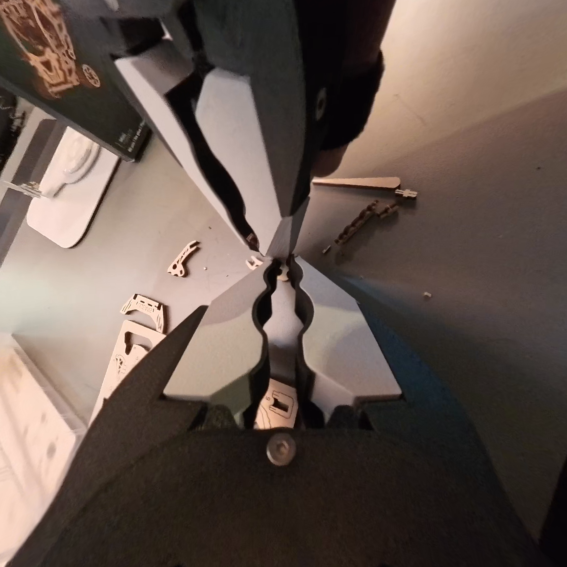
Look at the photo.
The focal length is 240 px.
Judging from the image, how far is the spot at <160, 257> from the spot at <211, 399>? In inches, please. 7.1 inches
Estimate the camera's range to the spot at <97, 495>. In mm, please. 43 millimeters
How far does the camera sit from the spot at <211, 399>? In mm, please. 62 millimeters
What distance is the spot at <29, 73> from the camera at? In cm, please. 18.4 centimeters
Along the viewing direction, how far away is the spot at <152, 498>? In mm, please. 43 millimeters
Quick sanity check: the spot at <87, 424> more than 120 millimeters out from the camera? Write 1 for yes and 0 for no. 1
